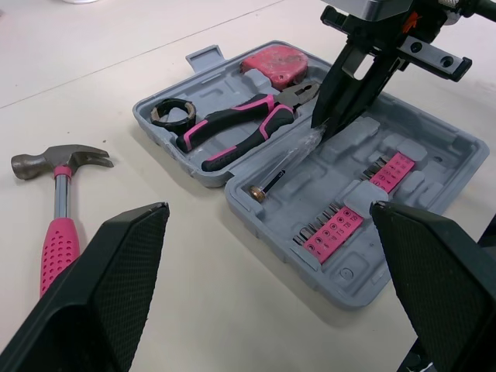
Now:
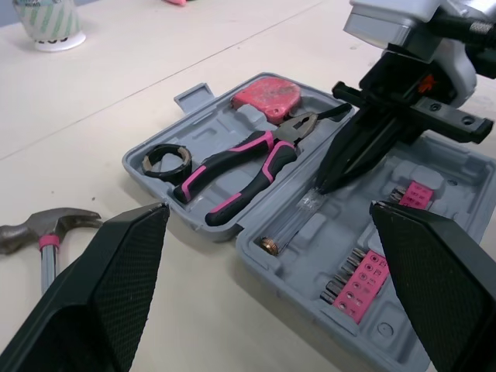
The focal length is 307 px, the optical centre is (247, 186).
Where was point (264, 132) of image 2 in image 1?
[266, 95]
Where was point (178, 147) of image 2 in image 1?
[185, 102]
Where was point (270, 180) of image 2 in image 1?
[265, 138]
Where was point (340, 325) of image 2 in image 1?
[305, 262]
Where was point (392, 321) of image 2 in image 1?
[354, 267]
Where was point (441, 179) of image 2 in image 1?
[425, 153]
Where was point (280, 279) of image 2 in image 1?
[260, 221]
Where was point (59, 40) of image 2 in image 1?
out of view
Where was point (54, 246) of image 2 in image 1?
[67, 177]
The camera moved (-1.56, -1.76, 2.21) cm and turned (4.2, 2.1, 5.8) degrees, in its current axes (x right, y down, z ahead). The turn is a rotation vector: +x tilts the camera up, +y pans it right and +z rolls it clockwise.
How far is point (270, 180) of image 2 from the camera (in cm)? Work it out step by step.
Match in image 1: (265, 138)
Lens distortion: small
With the camera's turn undone = (265, 138) rotated by (-4.2, -2.1, -5.8) degrees = (250, 160)
Disparity in x = 250 − 270 = -20 px
Pixels from centre = 250 − 247 = 3 px
Depth = (focal length × move right − pixels from centre × move ahead) / disparity = (307 × (-1.56) − 3 × 2.21) / (-20) = (-478.92 − 6.63) / (-20) = -485.55 / (-20) = 24.3 cm
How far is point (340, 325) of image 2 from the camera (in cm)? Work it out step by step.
Match in image 1: (305, 262)
Lens distortion: small
With the camera's turn undone = (305, 262) rotated by (-4.2, -2.1, -5.8) degrees = (303, 280)
Disparity in y = 280 − 325 = -45 px
Pixels from centre = 280 − 186 = 94 px
Depth = (focal length × move down − pixels from centre × move ahead) / disparity = (307 × (-1.76) − 94 × 2.21) / (-45) = (-540.32 − 207.74) / (-45) = -748.06 / (-45) = 16.6 cm
